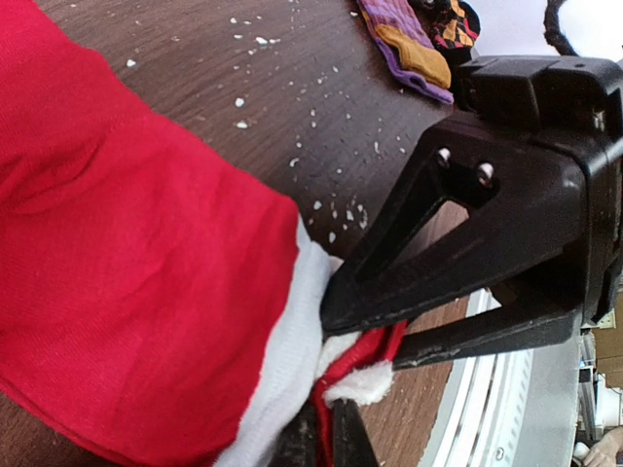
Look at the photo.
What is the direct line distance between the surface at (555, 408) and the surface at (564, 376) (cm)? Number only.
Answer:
7.6
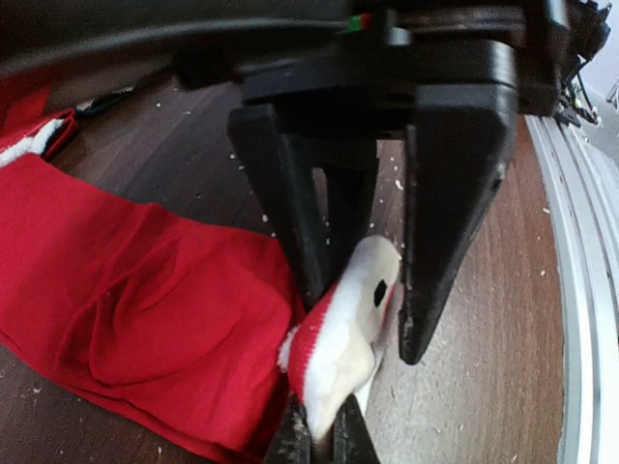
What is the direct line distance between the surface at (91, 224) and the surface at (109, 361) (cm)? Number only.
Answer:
6.4
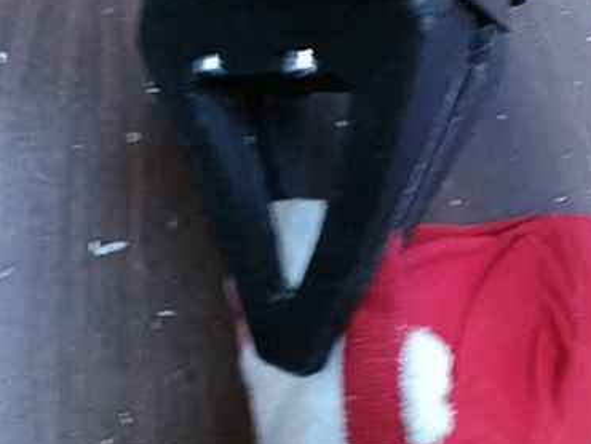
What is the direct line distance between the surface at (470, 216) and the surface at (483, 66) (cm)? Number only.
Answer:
8.2
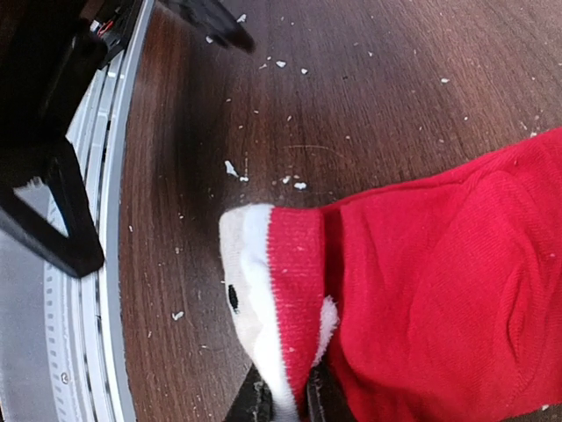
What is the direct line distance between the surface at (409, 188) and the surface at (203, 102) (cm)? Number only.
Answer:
12.0
